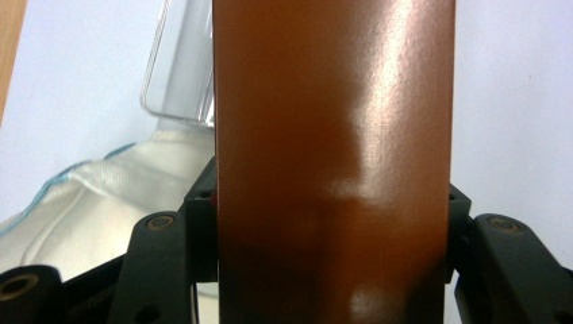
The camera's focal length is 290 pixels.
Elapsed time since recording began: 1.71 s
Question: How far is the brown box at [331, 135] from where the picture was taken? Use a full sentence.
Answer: The brown box at [331, 135] is at a depth of 6.8 cm.

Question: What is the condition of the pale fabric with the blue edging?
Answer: Loosely rumpled

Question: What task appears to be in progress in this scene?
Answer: The gripper appears to be picking up or moving a brown, box-like object.

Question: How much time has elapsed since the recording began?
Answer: The elapsed time since the recording began is 1.71 s.

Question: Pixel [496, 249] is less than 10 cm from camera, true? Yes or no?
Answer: yes

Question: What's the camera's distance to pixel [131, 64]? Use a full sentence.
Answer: The estimated depth of pixel [131, 64] from the camera is 26.2 cm.

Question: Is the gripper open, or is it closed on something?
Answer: The gripper appears to be closed around a glossy brown object.

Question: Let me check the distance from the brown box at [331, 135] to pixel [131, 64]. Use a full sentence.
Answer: The 3D distance between the brown box at [331, 135] and pixel [131, 64] comes to 25.8 cm.

